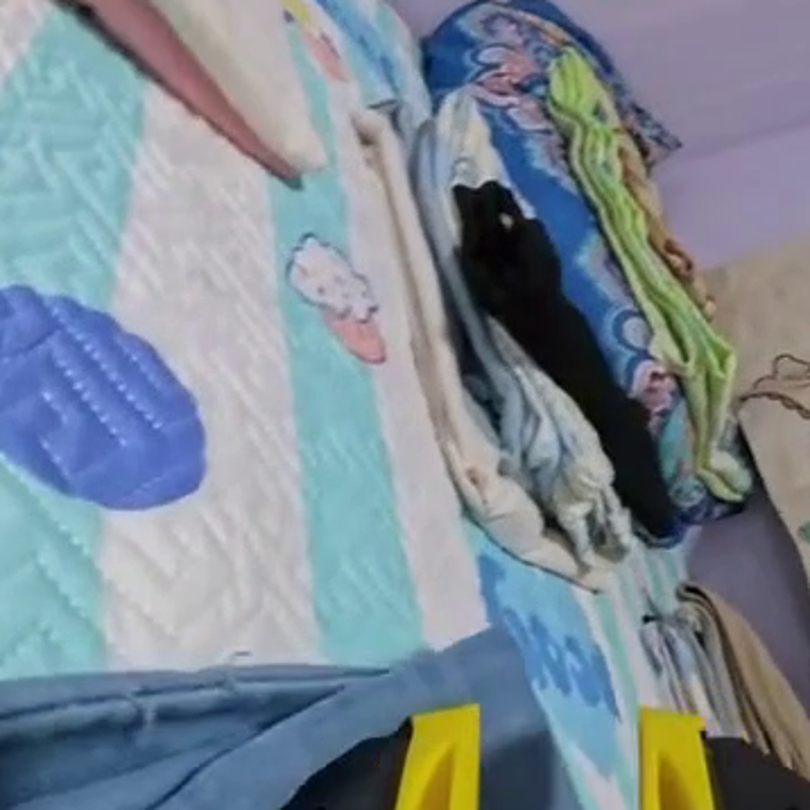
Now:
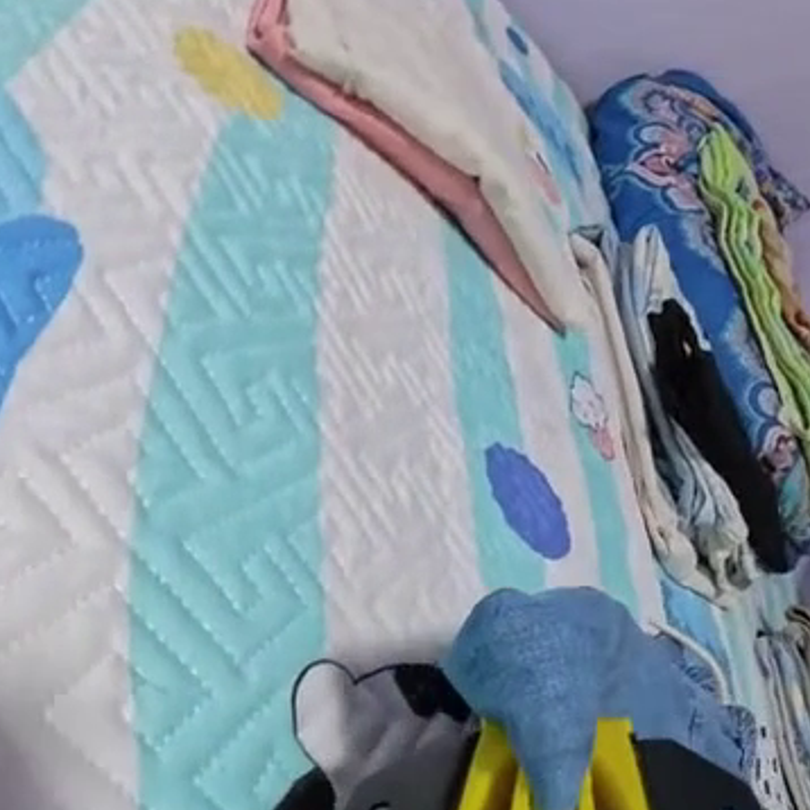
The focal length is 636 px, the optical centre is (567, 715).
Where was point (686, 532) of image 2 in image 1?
[517, 478]
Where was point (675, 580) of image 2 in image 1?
[509, 552]
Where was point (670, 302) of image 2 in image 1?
[491, 182]
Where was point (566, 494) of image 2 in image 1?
[234, 390]
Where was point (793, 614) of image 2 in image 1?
[684, 592]
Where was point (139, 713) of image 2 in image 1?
out of view
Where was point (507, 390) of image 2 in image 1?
[117, 219]
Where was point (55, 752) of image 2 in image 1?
out of view
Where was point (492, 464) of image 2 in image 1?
out of view
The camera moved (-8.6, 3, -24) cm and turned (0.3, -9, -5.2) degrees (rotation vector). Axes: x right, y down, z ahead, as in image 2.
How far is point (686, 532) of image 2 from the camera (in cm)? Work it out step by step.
Same point in image 1: (517, 478)
Lens distortion: too large to triangulate
Depth ≈ 69.6 cm
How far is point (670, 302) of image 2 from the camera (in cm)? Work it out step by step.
Same point in image 1: (491, 182)
Lens distortion: too large to triangulate
Depth ≈ 73.3 cm
